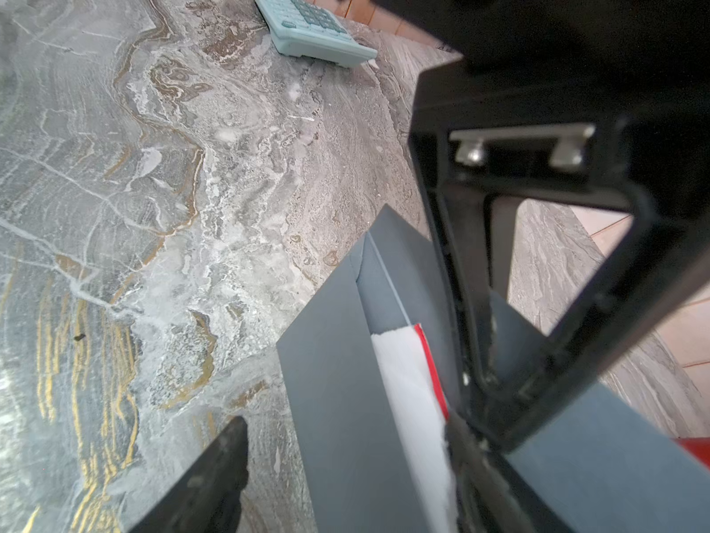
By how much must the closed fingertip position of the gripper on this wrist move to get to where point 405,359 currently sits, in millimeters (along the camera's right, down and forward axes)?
(18, -18, 12)

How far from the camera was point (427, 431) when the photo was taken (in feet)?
0.327

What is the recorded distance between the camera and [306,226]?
0.844 feet

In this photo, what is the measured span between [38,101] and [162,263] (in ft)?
0.468

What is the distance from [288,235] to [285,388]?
0.112 m

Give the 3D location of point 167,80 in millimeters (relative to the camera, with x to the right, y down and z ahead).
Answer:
(-167, -155, 262)

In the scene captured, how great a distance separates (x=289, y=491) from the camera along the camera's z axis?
16.9 cm

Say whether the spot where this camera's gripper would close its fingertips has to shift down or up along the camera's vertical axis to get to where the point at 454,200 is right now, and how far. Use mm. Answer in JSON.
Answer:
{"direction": "up", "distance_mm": 67}

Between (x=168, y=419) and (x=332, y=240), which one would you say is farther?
(x=332, y=240)

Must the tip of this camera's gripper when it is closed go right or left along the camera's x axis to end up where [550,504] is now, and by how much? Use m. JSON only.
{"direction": "right", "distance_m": 0.049}

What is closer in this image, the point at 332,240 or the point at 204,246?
the point at 204,246

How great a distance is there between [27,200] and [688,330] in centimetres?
76.6

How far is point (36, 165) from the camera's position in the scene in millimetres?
185

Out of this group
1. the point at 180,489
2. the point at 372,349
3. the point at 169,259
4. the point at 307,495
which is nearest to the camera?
the point at 180,489

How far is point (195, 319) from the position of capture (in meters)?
0.187

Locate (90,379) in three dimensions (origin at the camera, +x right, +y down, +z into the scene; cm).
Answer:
(-13.6, 5.4, 15.2)

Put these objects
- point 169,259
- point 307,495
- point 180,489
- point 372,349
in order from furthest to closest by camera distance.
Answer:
point 169,259 > point 307,495 > point 372,349 > point 180,489

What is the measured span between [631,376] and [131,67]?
62.4 centimetres

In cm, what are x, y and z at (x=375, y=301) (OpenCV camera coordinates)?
(0.8, 1.3, 11.9)

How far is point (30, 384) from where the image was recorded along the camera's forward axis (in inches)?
5.60

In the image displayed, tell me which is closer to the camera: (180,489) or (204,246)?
(180,489)

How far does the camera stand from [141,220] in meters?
0.199

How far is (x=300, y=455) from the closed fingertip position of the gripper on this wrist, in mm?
104

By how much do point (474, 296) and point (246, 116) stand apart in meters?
0.281

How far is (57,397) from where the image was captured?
14.4 centimetres

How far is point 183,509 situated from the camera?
6.2cm

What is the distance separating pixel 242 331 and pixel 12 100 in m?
0.213
